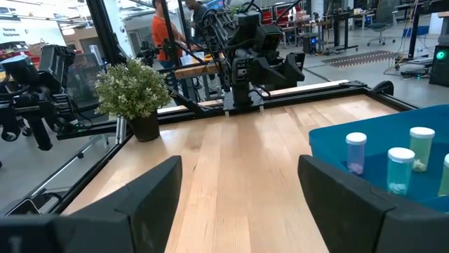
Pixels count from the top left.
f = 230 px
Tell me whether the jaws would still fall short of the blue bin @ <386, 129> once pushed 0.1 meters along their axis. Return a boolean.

true

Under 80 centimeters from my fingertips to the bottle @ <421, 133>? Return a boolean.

true

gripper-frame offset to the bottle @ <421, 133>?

right by 270 millimeters, down by 67 millimeters, forward by 203 millimeters

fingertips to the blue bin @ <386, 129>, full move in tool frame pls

right by 264 millimeters, down by 84 millimeters, forward by 264 millimeters

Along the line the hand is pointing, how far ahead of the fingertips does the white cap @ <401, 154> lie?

161 millimeters

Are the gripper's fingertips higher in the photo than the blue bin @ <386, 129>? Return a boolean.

false

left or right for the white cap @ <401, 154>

right

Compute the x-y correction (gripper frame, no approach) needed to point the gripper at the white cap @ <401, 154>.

right by 214 millimeters, down by 78 millimeters

